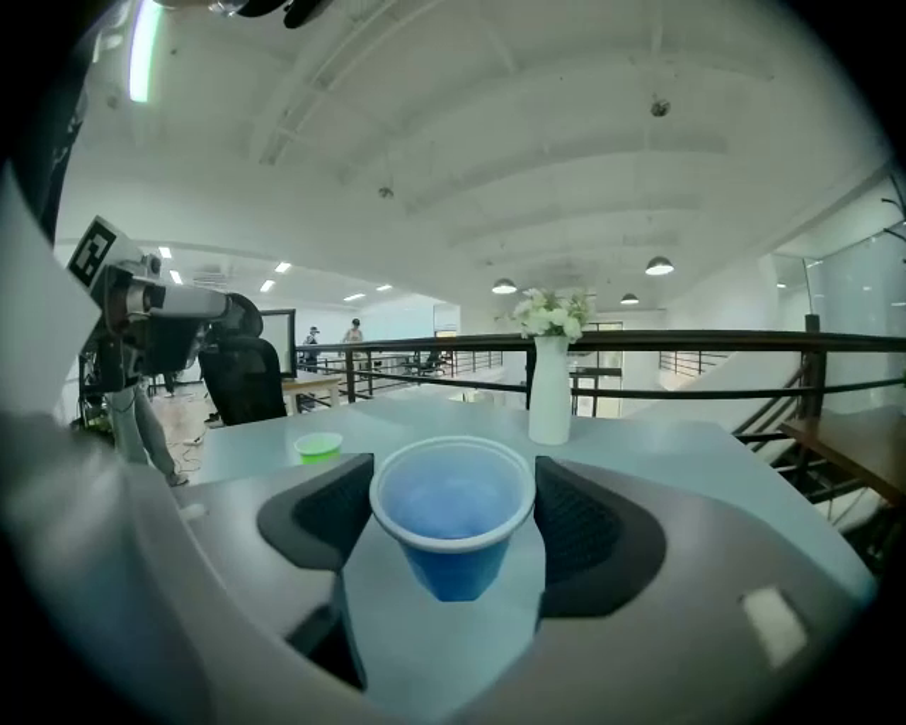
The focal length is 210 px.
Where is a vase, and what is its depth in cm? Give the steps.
Position in the image: (552, 397)
Opposite edges: (532, 389), (570, 391)
Size in the image = sqrt((570 - 532)^2 + (391 - 389)^2) = 38 px
Real size ≈ 8.4 cm
Distance from the camera = focal length * real size / size in the image = 210 * 8.4 / 38 = 46.4 cm
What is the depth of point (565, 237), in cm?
419.8
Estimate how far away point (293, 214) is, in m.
2.158
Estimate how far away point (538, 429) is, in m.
0.446
